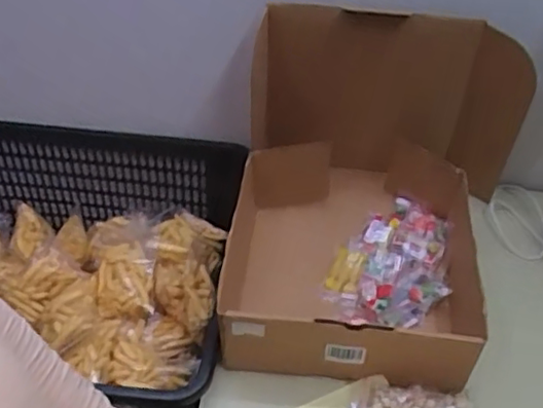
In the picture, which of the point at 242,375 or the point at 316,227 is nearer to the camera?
the point at 242,375

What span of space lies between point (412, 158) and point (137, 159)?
1.305ft

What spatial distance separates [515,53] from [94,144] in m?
0.584

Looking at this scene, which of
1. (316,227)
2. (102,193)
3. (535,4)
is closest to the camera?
(316,227)

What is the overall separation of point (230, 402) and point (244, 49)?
16.63 inches

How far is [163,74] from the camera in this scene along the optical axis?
0.862 meters

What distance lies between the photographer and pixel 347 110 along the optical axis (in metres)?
0.866

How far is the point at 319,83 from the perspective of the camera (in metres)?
0.845

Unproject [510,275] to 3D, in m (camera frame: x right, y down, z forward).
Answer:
(0.315, 0.095, 0.827)

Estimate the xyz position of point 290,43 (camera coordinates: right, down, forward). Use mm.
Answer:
(24, -198, 808)

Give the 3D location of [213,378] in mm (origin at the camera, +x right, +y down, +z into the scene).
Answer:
(-62, 186, 666)

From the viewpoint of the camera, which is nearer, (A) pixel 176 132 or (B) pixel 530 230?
(B) pixel 530 230

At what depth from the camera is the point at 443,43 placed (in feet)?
2.556

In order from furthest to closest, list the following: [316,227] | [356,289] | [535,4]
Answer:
[535,4] → [316,227] → [356,289]

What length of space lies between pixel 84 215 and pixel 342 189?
0.417 m

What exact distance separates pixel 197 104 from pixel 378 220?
291mm

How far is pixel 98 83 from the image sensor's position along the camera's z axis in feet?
2.920

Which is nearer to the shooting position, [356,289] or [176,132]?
[356,289]

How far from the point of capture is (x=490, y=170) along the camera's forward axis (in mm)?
935

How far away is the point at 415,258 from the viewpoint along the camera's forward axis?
0.788 metres

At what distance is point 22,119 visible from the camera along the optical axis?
3.070 ft

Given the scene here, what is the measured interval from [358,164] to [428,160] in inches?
4.81

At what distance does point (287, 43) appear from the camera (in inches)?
31.81
